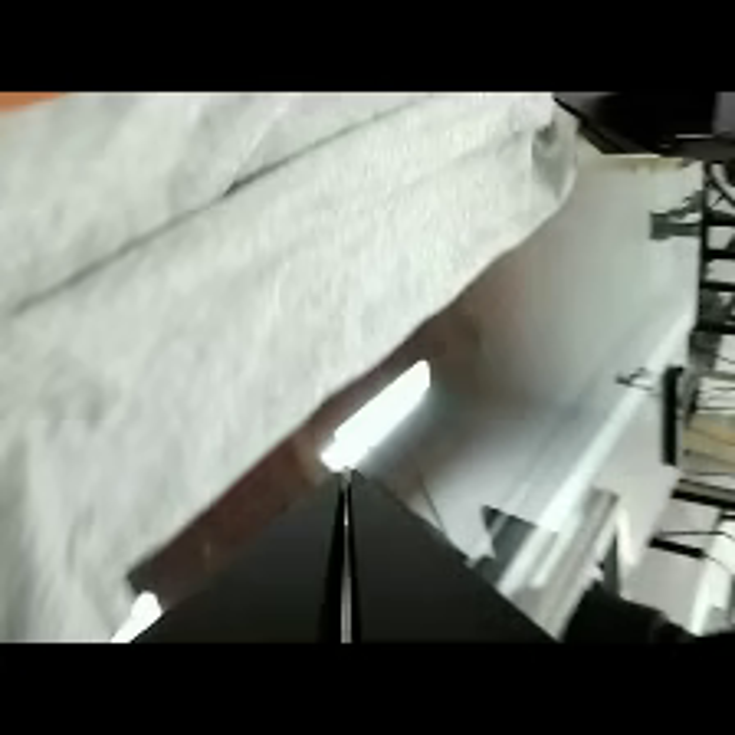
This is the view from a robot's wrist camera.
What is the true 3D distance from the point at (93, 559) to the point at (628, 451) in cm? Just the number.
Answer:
75.2
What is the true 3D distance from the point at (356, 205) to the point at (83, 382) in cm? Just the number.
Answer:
16.7
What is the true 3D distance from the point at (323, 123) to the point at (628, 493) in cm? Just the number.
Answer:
72.1
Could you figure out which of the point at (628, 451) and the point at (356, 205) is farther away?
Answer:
point at (628, 451)
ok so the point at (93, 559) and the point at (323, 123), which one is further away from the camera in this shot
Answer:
point at (323, 123)
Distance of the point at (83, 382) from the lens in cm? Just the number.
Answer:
26.6
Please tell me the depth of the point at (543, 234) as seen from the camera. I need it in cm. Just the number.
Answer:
59.1
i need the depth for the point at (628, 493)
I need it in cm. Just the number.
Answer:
92.8
